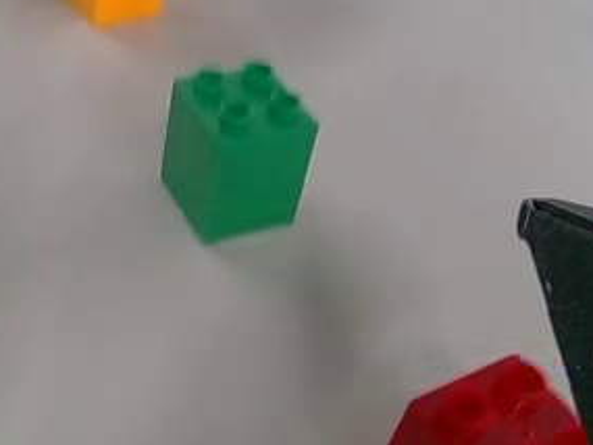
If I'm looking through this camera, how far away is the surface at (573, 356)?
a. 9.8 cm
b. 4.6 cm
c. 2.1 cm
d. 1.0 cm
a.
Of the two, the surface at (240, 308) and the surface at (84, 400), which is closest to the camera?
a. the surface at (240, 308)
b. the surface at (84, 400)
b.
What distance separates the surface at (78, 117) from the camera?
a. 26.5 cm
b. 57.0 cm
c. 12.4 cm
a.
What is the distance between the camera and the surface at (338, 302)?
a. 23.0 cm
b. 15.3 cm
a.
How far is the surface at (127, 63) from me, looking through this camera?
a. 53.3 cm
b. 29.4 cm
b.
